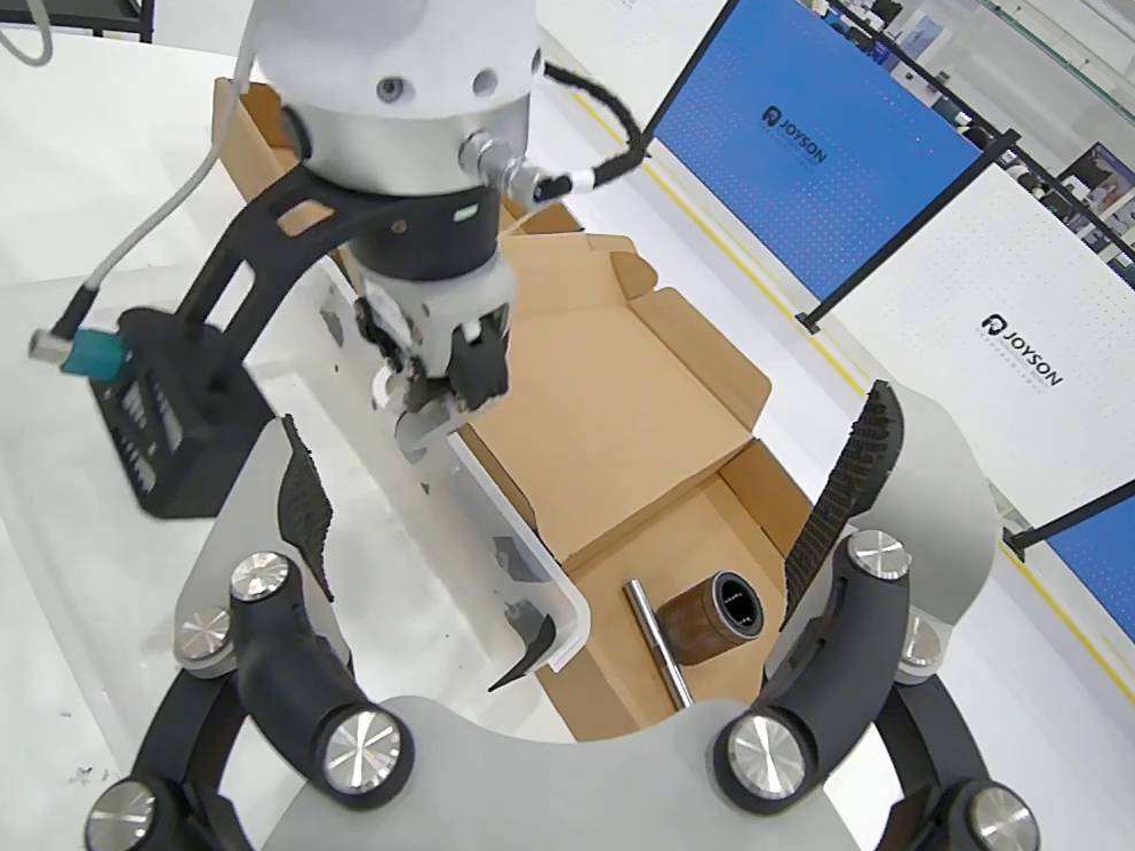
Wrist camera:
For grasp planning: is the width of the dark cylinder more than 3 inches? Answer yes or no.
no

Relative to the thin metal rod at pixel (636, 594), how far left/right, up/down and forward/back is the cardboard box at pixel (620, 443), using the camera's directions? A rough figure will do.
0 inches left, 4 inches up, 1 inch forward

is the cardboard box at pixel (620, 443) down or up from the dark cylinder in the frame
up

